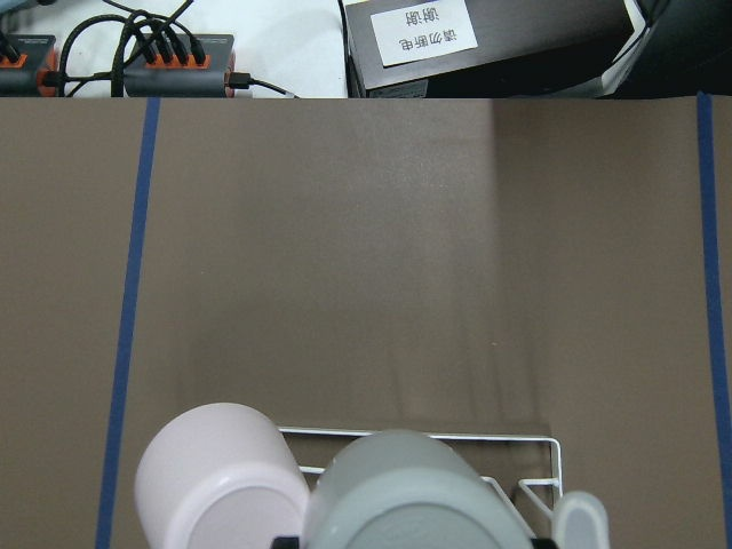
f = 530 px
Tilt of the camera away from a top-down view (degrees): 10
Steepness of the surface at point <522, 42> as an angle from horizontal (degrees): 1
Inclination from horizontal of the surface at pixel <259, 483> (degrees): 22
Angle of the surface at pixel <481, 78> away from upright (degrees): 10
